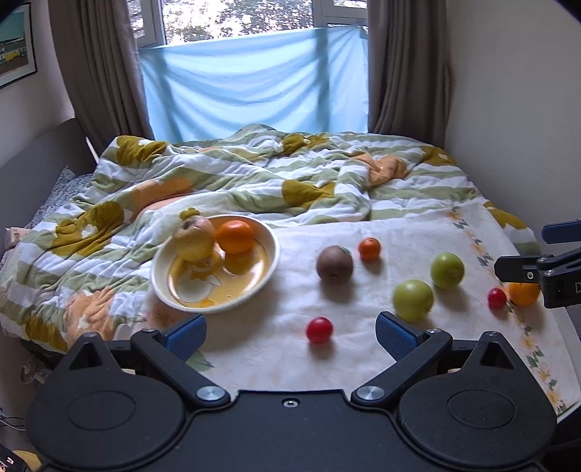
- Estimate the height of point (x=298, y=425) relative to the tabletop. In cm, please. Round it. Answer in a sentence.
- Its height is 23 cm.
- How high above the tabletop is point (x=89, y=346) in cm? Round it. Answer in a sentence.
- Its height is 22 cm.
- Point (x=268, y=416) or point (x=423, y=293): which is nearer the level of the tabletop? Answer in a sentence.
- It's point (x=423, y=293).
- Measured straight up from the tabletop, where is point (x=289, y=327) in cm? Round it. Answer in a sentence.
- It's 0 cm up.
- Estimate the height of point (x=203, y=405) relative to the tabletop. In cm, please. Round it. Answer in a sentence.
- It's 23 cm up.
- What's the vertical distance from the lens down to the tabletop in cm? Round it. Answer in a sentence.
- The camera is at 29 cm.
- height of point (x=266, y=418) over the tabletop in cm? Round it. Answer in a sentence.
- Its height is 23 cm.
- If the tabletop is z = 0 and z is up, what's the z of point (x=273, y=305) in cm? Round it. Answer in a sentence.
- Its height is 0 cm.
